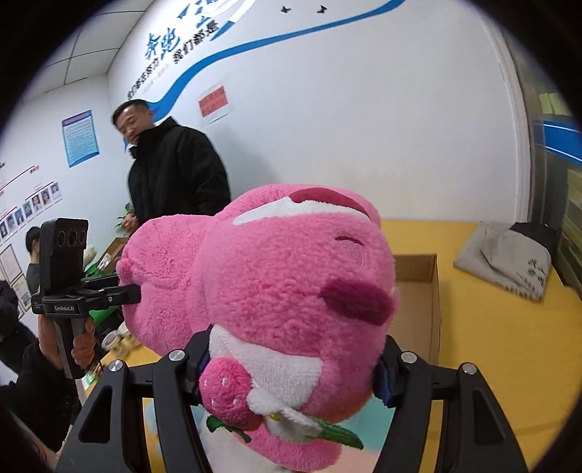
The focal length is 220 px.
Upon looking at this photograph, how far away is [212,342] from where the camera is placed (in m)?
0.081

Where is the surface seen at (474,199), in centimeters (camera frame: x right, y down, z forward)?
(72.8, -20.7, 65.3)

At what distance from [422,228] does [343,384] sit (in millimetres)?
841

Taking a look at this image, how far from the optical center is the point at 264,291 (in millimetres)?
76

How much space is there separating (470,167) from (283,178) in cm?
84.9

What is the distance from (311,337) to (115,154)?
2799 mm

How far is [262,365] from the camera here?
7.0 cm

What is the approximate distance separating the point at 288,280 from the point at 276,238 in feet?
0.059

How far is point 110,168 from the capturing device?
1742 mm

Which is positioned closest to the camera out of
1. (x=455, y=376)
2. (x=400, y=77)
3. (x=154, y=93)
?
(x=455, y=376)

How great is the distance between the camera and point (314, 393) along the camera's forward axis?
0.065 metres

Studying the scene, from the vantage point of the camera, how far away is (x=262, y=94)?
0.851 m

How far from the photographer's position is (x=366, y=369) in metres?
0.076

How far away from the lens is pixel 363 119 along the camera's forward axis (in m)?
0.733

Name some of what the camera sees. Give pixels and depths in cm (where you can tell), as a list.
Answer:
- grey cloth bag [506,266]
- small strawberry ornament [226,393]: 6.1 cm
- open cardboard box [422,291]: 46.6 cm
- black coat [175,171]: 74.2 cm

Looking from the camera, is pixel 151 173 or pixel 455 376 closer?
pixel 455 376

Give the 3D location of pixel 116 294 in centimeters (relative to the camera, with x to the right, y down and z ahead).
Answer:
(-15.4, 3.8, 15.0)

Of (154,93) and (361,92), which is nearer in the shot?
(361,92)
